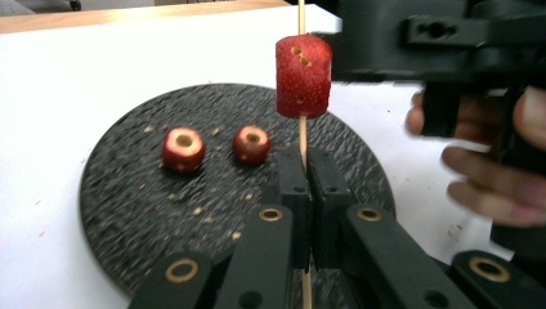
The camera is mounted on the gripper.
What width must the gripper clear to close on the cored red fruit at (x=303, y=76)? Use a full sentence.
Answer: Measured across, the cored red fruit at (x=303, y=76) comes to 17 mm.
Determine whether the black round plate at (x=142, y=207) or the cored red fruit at (x=303, y=76) is closer to the camera. Use a full sentence.
Answer: In the depth comparison of the black round plate at (x=142, y=207) and the cored red fruit at (x=303, y=76), the closer one is the cored red fruit.
The length of the cored red fruit at (x=303, y=76) is what? Use a full sentence.
Answer: The longest measurement of the cored red fruit at (x=303, y=76) is around 25 mm.
